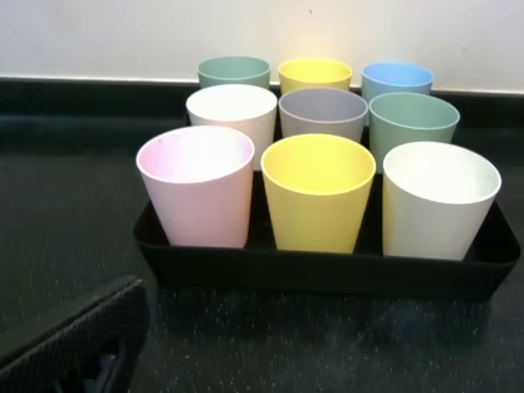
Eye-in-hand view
Input: Hey, how wide's the yellow cup at <319, 166> (cm)? Tell me briefly.
Output: The yellow cup at <319, 166>: about 6cm.
Input: What does the white cup at <442, 182> measure across (cm)? Tell me briefly.
Output: About 6cm across.
Input: open gripper how much for the pink cup at <194, 160> (cm)? Tell me briefly.
Output: My estimate is 7cm.
